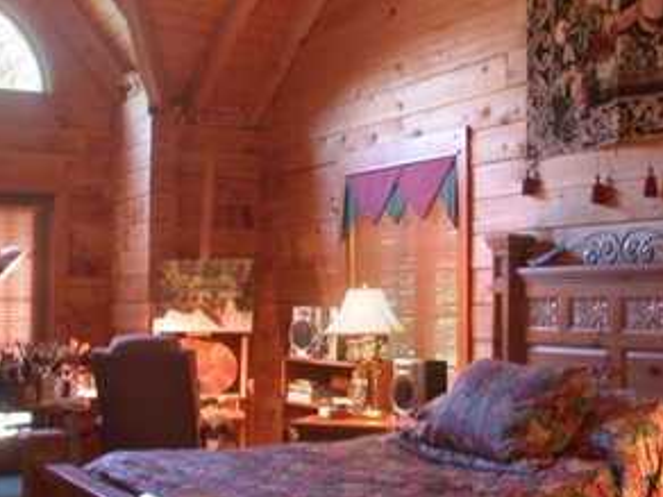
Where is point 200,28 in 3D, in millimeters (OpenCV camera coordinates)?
(-817, -1384, 6591)

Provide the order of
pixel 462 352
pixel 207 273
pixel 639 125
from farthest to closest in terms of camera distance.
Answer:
1. pixel 207 273
2. pixel 462 352
3. pixel 639 125

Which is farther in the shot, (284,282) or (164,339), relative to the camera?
(284,282)

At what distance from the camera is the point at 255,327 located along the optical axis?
278 inches

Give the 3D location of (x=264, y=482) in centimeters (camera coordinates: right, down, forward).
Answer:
(-21, 74, 331)

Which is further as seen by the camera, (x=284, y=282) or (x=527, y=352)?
(x=284, y=282)

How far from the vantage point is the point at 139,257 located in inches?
276

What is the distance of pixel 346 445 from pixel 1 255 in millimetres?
3899

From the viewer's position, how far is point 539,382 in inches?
141

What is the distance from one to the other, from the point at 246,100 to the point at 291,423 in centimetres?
248

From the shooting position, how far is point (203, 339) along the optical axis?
676cm

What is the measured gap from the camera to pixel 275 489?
3.18m

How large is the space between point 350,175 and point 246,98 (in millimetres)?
1249

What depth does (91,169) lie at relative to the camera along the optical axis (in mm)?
7523

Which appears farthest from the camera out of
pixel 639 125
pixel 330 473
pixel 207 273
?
pixel 207 273

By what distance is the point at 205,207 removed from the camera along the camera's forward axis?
705 cm

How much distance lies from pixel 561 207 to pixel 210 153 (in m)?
3.08

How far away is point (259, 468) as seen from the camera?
3562mm

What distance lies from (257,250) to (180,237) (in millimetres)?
567

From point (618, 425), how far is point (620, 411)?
0.31 feet

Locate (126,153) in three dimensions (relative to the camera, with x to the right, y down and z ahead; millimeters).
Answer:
(-1435, -668, 7369)

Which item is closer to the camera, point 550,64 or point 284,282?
point 550,64

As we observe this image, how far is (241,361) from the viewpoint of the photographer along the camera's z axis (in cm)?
684
